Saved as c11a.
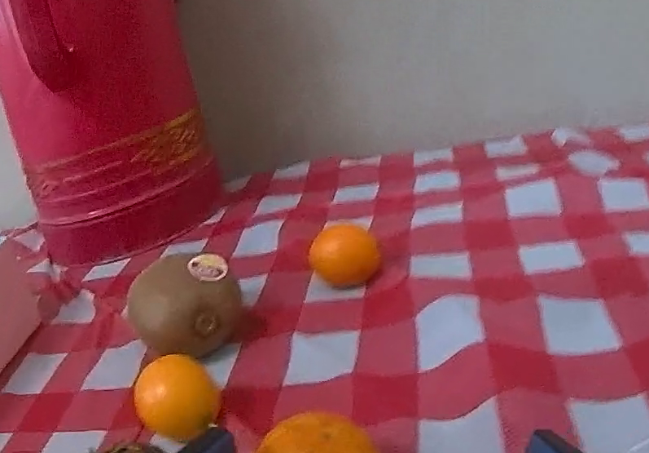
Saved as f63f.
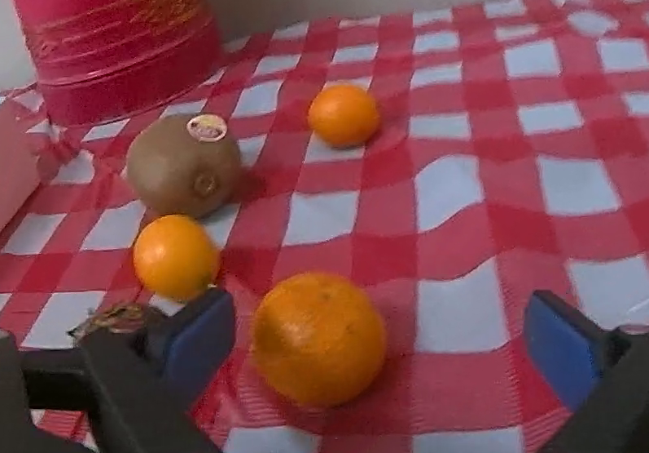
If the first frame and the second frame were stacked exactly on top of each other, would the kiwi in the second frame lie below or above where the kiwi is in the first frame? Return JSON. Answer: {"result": "above"}
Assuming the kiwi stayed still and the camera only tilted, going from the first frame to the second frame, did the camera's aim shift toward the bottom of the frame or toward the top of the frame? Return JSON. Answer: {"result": "toward the bottom of the frame"}
